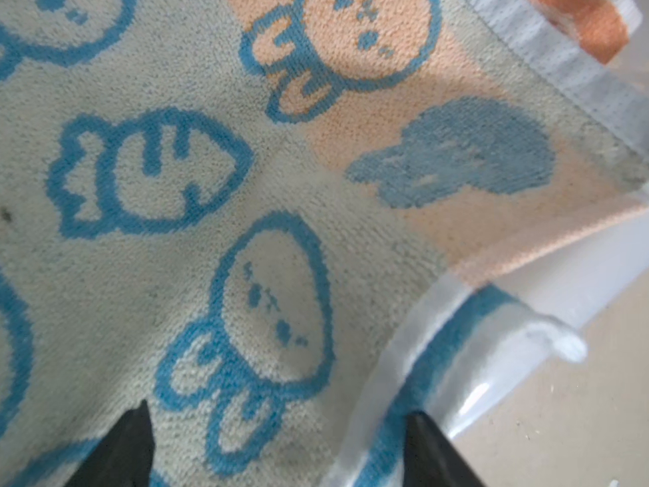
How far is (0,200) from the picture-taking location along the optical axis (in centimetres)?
10.3

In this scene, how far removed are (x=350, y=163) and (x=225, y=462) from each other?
0.08 m

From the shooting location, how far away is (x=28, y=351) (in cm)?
11.0

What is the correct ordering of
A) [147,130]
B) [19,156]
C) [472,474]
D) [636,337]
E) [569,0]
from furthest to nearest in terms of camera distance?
[636,337]
[569,0]
[147,130]
[19,156]
[472,474]

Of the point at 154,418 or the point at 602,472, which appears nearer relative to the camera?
the point at 154,418

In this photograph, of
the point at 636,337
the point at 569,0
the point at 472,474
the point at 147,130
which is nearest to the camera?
the point at 472,474

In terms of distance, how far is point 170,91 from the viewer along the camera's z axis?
0.440 feet

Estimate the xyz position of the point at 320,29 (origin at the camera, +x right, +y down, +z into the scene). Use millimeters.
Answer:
(-2, -66, 139)

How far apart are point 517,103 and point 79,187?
0.429ft

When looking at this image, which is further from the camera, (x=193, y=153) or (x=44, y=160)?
(x=193, y=153)

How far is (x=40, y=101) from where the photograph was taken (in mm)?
107

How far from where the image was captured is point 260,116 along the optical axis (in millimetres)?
141

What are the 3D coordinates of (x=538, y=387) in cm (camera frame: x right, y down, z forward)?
(11.4, 7.0, 26.6)

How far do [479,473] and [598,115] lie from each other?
203 millimetres

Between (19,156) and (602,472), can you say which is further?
(602,472)

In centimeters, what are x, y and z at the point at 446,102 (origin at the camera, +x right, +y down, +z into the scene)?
(3.8, -4.2, 14.0)

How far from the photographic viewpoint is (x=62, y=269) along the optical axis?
0.11m

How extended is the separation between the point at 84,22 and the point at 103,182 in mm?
42

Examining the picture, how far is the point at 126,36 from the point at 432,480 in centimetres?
12.4

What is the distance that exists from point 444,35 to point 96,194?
0.12 meters

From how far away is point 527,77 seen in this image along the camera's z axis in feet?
0.46

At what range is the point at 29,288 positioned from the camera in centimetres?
10.5

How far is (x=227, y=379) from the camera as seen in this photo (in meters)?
0.12
